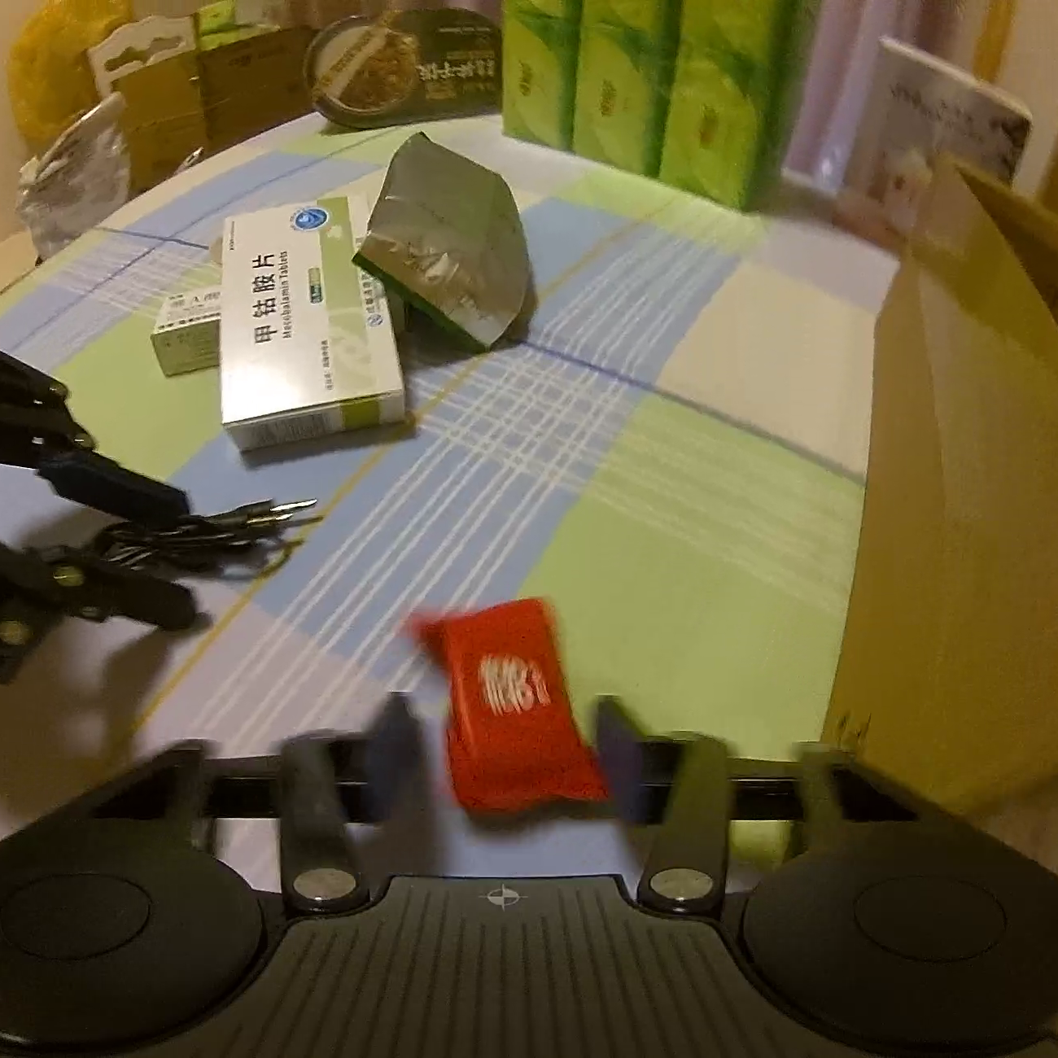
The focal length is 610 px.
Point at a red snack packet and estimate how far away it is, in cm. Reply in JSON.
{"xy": [519, 751], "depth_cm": 13.2}
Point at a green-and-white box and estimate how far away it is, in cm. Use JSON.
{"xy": [307, 339], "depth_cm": 22.1}
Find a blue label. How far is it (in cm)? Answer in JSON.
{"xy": [307, 218], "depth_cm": 23.6}
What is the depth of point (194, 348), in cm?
25.2
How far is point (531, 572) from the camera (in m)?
0.202
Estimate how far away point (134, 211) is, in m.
0.392
